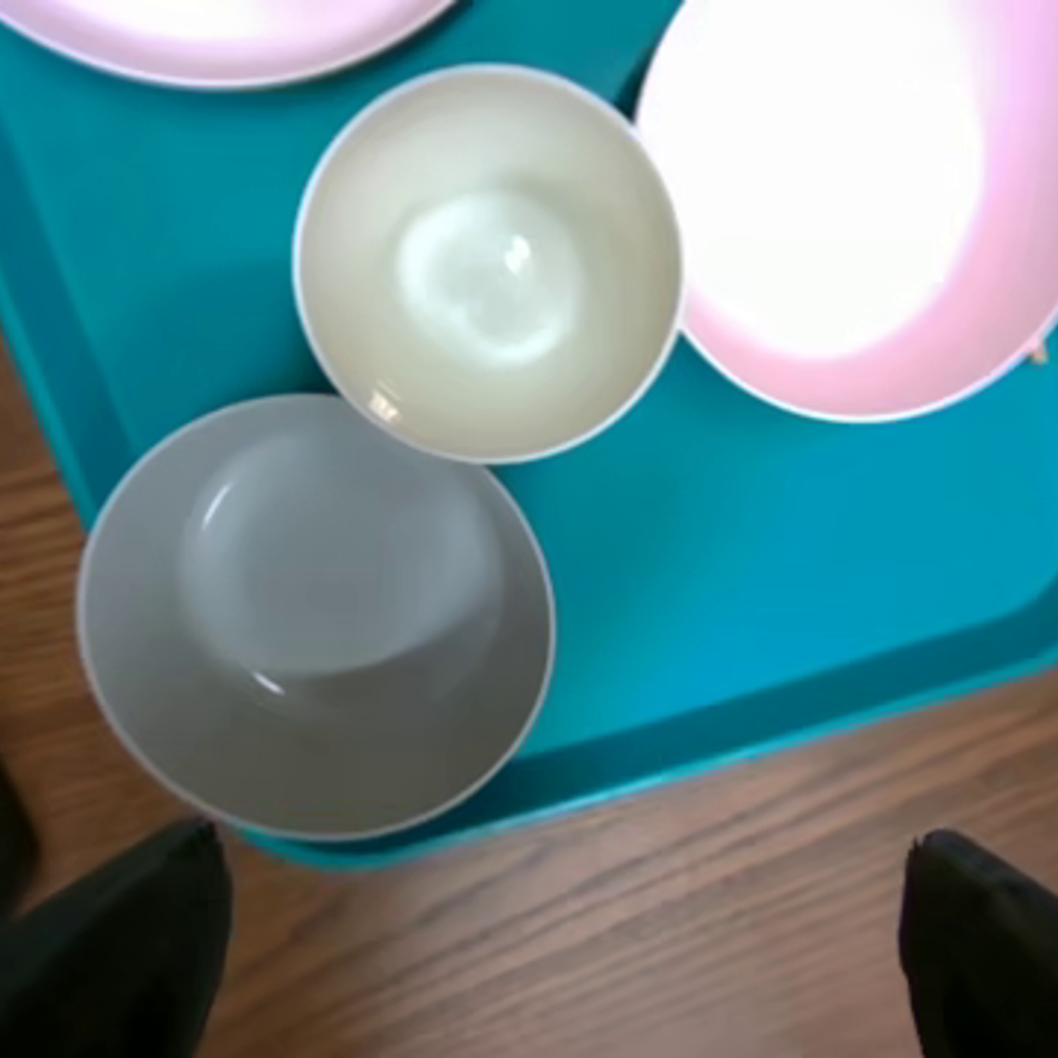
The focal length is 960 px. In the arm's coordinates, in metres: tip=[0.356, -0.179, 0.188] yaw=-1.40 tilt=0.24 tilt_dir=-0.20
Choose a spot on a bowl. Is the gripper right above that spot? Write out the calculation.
Bowl: pixel (315, 598)
Going straight down, the gripper lands at: (513, 527)
Gap right in the image: about -0.057 m
Gap up in the image: about -0.031 m
Image right, in the arm's axes = (cos(yaw), sin(yaw)) = (cos(-1.40), sin(-1.40)) = (0.170, -0.985)
Image up, in the arm's axes = (-sin(yaw), cos(yaw)) = (0.985, 0.170)
Move = gap right * image right + gap up * image up = -0.057 * (0.170, -0.985) + (-0.031) * (0.985, 0.170) = (-0.040, 0.051) m
New position = tip + move = (0.356, -0.179) + (-0.040, 0.051) = (0.316, -0.128) m
Length of the move = sqrt((-0.040)^2 + 0.051^2) = 0.065 m
Lined up (within 0.02 m)? 0.065 >= 0.02, so no
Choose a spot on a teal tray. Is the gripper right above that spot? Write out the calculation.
Teal tray: pixel (824, 574)
Going straight down, the gripper lands at: (513, 527)
Gap right in the image: about 0.099 m
Gap up in the image: about -0.025 m
Image right, in the arm's axes = (cos(yaw), sin(yaw)) = (cos(-1.40), sin(-1.40)) = (0.170, -0.985)
Image up, in the arm's axes = (-sin(yaw), cos(yaw)) = (0.985, 0.170)
Move = gap right * image right + gap up * image up = 0.099 * (0.170, -0.985) + (-0.025) * (0.985, 0.170) = (-0.008, -0.102) m
New position = tip + move = (0.356, -0.179) + (-0.008, -0.102) = (0.348, -0.281) m
Length of the move = sqrt((-0.008)^2 + (-0.102)^2) = 0.102 m
Lined up (within 0.02 m)? 0.102 >= 0.02, so no
